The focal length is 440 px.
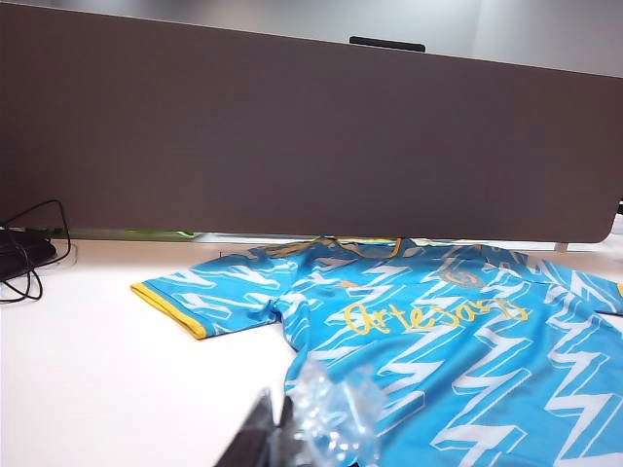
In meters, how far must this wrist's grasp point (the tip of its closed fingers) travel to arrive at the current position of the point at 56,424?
0.344

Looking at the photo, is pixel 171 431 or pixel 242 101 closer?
pixel 171 431

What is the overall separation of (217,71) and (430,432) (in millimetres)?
562

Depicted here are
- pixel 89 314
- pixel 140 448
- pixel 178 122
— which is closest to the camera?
pixel 140 448

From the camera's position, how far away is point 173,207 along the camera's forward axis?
2.447 ft

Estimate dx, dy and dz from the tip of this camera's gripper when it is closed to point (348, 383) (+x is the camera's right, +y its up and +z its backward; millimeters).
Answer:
(36, -104, -326)

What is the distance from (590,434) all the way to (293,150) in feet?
1.790

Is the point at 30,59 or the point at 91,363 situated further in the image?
the point at 30,59

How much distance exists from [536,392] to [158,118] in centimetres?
62.2

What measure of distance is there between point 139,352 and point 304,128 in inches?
16.87

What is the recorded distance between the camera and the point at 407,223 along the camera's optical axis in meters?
0.823

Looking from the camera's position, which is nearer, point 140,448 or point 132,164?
point 140,448

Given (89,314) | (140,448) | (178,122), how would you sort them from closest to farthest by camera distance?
(140,448) < (89,314) < (178,122)

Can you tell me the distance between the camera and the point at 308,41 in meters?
0.669

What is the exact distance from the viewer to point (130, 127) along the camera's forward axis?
26.87 inches

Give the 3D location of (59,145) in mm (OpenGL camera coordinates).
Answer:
(-397, 136, -678)

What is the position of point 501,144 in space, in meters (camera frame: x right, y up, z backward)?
(0.325, 0.161, -0.792)

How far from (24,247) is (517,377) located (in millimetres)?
675

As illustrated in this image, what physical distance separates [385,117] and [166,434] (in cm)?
57.1

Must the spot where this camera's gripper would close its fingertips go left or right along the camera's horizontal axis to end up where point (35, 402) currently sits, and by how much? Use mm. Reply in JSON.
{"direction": "left", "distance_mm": 229}

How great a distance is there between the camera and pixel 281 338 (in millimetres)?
504

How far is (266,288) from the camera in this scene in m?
0.622

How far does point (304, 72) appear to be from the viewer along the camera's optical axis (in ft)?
2.252

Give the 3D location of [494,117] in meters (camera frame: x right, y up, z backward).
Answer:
(0.302, 0.204, -0.770)

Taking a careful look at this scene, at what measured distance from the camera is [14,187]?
694 mm

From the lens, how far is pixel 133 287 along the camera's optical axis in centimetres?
58.7

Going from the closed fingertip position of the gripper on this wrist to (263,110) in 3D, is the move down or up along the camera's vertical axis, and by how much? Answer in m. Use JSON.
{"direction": "up", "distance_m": 0.235}
